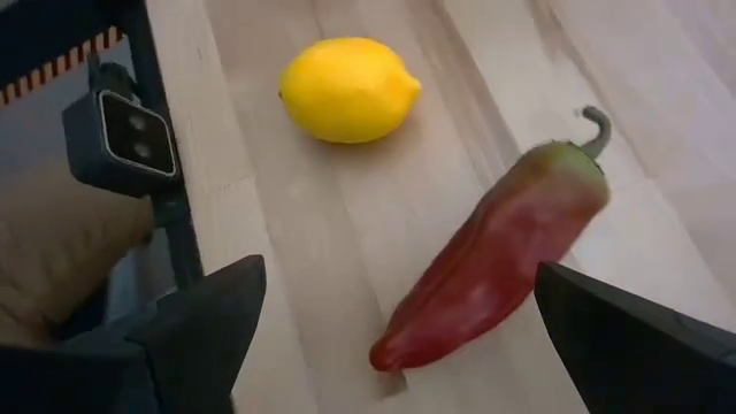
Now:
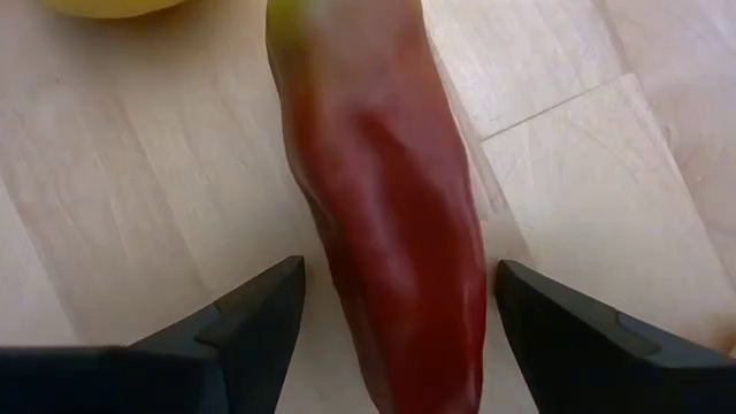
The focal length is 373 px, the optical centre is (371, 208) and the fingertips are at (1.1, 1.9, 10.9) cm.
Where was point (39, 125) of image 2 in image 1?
[291, 196]
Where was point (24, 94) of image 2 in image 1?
[285, 180]
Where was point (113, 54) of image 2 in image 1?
[337, 162]
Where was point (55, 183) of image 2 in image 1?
[294, 228]
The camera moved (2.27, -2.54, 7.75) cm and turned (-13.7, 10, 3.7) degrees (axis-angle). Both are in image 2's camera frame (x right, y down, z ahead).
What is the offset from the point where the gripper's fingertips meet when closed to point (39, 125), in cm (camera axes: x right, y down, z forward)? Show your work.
Same point in image 1: (291, 196)
Lens distortion: small
Corrected for the turn = (291, 196) rotated by (13.7, -10, -3.7) degrees = (211, 109)
Shift in x = 211 - 39 = 172 px
Pixels from centre = 211 - 371 = -160 px
Depth = (focal length * move right - pixels from centre * move ahead) / shift = (373 * 2.27 - (-160) * 7.75) / 172 = (846.71 - (-1240)) / 172 = 2086.71 / 172 = 12.1 cm
Right of the camera = (x - centre x) * depth / focal length = (39 - 371) * 12.1 / 373 = -10.8 cm
Down from the camera = (y - centre y) * depth / focal length = (125 - 208) * 12.1 / 373 = -2.7 cm
Offset = (right, down, depth) - fingertips = (-10.8, -2.7, 12.1) - (1.1, 1.9, 10.9) = (-11.9, -4.6, 1.2) cm
Would the fingertips close on that exact spot? no
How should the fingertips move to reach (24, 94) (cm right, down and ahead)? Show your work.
Same point in image 1: (285, 180)
Lens distortion: small
Corrected for the turn = (285, 180) rotated by (13.7, -10, -3.7) degrees = (201, 91)
Shift in x = 201 - 24 = 177 px
Pixels from centre = 201 - 371 = -170 px
Depth = (focal length * move right - pixels from centre * move ahead) / shift = (373 * 2.27 - (-170) * 7.75) / 177 = (846.71 - (-1317.5)) / 177 = 2164.21 / 177 = 12.2 cm
Right of the camera ≈ -11.5 cm
Down from the camera ≈ -3.8 cm
Offset = (right, down, depth) - fingertips = (-11.5, -3.8, 12.2) - (1.1, 1.9, 10.9) = (-12.6, -5.7, 1.3) cm
Would the fingertips close on that exact spot? no
